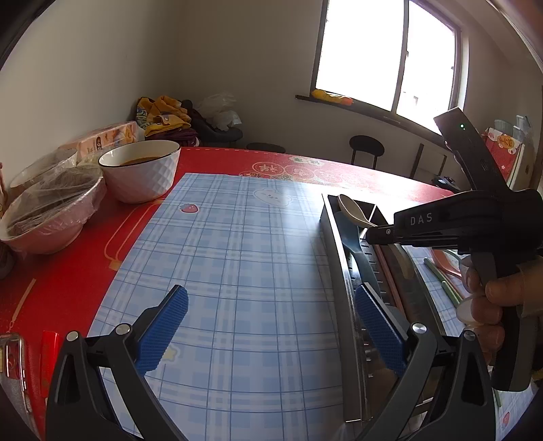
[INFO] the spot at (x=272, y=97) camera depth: 107 cm
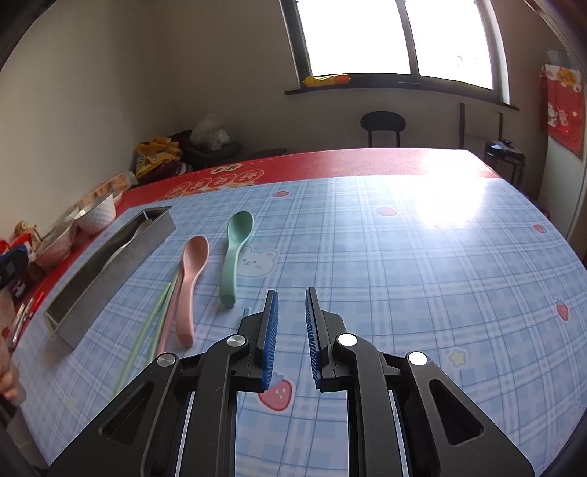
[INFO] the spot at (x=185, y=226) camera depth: 36 cm
